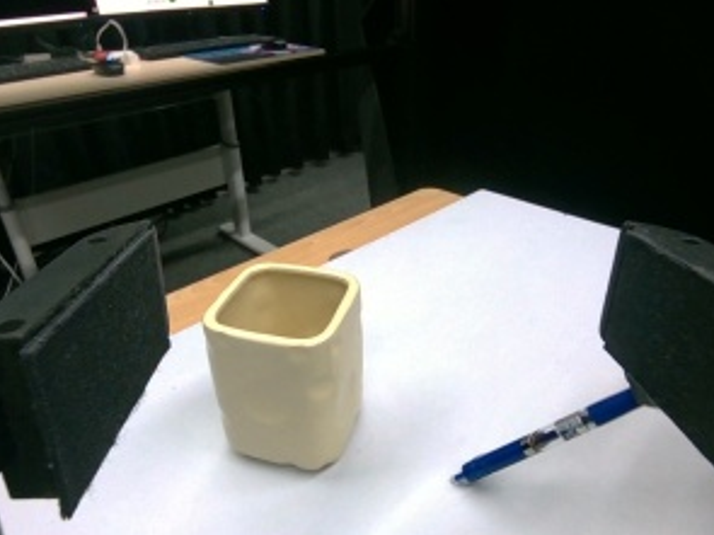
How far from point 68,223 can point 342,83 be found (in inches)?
63.97

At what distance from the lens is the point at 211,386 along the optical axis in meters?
0.413

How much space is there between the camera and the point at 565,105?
1065 mm

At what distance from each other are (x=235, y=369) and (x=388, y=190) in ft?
4.773

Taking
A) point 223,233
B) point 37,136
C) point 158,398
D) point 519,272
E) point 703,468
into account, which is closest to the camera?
point 703,468

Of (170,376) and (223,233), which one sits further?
(223,233)

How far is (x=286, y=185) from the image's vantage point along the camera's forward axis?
2.610 m

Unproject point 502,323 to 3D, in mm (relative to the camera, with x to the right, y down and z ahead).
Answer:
(130, 50, 474)

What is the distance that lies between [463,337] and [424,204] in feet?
1.109

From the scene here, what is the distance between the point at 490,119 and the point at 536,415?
1.027 metres

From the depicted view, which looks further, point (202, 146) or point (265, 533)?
point (202, 146)

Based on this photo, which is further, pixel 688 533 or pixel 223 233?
pixel 223 233

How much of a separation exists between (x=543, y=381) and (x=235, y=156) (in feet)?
5.532

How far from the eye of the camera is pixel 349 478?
0.334 m

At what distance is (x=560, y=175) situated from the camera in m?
1.118

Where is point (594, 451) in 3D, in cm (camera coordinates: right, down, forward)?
(15.5, 12.1, 34.5)

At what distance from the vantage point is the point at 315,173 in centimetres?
273.5

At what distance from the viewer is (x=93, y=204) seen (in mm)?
1659

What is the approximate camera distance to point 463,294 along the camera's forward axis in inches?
20.43

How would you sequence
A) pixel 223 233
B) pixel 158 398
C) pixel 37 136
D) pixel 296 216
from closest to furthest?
pixel 158 398
pixel 37 136
pixel 223 233
pixel 296 216

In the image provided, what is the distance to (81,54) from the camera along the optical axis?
4.814 feet

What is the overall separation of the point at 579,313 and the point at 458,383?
0.501 feet

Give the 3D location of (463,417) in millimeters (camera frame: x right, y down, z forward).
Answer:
(76, 107, 375)
